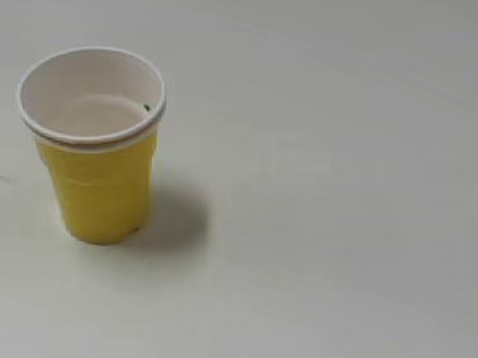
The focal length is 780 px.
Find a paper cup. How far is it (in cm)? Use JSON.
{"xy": [96, 146], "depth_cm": 35.0}
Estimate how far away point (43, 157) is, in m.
0.373
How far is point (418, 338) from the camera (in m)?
0.379
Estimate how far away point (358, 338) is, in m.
0.380
